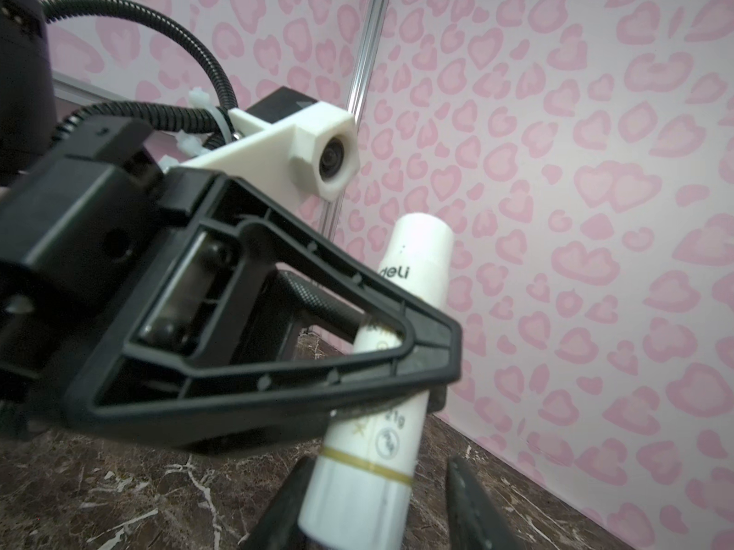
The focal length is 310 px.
What distance separates the white glue stick at column 371, row 442 from pixel column 576, row 257? Report lengths in centimetres. Format: JSON

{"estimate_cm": 59.9}

I want to know how far the white glue stick at column 371, row 442 is from the camera. Report lengths in centimetres. Format: JSON

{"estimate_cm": 7.3}

What's the distance from my viewpoint to pixel column 134, row 253? Report lengths in centimetres. Format: JSON

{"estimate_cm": 7.8}

Which sits in front relative to the camera, pixel column 465, row 425 or pixel column 367, row 241? Format: JSON

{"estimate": "pixel column 465, row 425"}

Check whether the distance from the camera to pixel column 576, row 257 is below 30 centimetres. Format: JSON

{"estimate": false}

